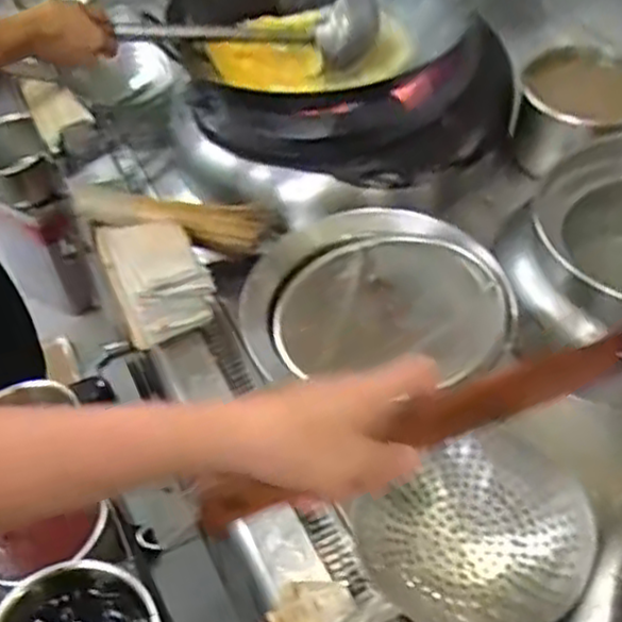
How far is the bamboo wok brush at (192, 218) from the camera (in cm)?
110.3
